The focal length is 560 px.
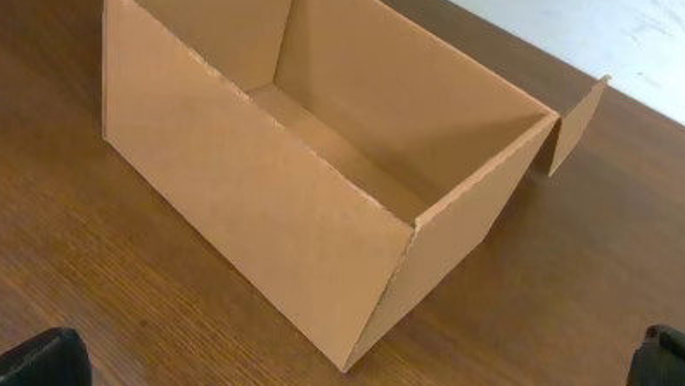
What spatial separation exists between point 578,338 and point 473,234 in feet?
0.28

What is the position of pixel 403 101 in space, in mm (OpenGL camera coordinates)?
(38, 56, -339)

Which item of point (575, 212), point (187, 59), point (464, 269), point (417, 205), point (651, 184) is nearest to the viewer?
point (187, 59)

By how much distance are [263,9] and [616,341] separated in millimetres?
288

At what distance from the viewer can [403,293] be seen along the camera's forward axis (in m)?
0.25

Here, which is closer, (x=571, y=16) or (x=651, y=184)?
(x=651, y=184)

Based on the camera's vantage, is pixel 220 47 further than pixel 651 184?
No

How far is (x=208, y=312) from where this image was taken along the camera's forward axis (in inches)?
10.45

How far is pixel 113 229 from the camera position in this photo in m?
0.29

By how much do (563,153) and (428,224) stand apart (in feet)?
0.79

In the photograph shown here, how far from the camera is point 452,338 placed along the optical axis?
0.29 metres

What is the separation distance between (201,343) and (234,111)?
0.10 meters

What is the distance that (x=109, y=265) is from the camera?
0.27 meters

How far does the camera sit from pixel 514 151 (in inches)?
9.55

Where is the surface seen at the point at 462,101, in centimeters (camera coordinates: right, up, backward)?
(6.8, 5.2, -31.2)

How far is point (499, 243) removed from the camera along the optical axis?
0.35m

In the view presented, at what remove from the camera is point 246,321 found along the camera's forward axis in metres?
0.27

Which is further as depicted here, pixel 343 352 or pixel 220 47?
pixel 220 47

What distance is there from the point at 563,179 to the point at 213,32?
0.27m

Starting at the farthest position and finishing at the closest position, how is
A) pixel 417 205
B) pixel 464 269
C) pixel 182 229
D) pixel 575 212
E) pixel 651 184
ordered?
pixel 651 184 → pixel 575 212 → pixel 417 205 → pixel 464 269 → pixel 182 229

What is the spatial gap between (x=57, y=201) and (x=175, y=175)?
60mm

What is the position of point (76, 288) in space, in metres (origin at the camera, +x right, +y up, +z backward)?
(-0.118, -0.042, -0.259)

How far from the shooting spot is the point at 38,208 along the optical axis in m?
0.28
